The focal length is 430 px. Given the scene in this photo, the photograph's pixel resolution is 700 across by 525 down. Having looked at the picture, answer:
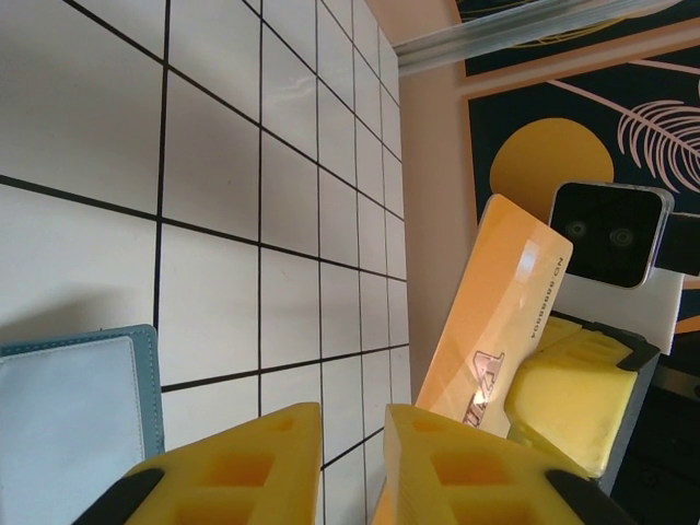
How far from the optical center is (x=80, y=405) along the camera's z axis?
192 mm

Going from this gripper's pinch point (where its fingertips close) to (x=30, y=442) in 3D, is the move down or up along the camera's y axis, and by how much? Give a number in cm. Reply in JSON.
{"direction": "down", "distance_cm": 3.8}

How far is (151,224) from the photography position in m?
0.251

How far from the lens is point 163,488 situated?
0.198 feet

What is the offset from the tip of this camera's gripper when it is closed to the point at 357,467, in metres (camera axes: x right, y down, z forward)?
(0.009, 0.189, 0.382)

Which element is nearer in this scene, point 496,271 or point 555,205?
point 496,271

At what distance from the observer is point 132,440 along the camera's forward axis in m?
0.215

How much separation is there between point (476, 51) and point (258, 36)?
20.25 inches

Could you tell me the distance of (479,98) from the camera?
2.445 feet

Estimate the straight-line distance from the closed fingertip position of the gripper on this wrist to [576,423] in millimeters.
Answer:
71

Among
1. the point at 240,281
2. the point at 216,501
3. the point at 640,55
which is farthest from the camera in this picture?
the point at 640,55

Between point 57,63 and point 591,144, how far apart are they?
69.9 centimetres

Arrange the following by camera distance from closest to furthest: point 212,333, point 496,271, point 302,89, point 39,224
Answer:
point 496,271, point 39,224, point 212,333, point 302,89

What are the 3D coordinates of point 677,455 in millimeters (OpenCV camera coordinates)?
(122, 70, 158)

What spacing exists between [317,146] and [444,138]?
379 mm

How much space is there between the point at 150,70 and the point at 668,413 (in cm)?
31.3

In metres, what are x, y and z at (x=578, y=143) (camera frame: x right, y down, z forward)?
(0.362, -0.191, 0.675)

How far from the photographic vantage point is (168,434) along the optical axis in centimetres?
25.0

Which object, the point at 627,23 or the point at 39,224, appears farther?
the point at 627,23

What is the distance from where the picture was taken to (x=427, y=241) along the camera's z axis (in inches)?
28.96

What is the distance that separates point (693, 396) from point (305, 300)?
0.970 ft

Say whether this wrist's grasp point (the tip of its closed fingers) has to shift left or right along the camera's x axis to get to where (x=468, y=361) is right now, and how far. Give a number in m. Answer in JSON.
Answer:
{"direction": "right", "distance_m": 0.027}

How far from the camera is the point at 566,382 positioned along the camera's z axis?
12.3 cm

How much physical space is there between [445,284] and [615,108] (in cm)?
37.6

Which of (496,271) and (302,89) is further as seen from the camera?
(302,89)

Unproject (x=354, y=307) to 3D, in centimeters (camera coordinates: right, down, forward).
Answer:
(0.8, 5.0, 50.5)

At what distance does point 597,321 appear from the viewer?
0.184 m
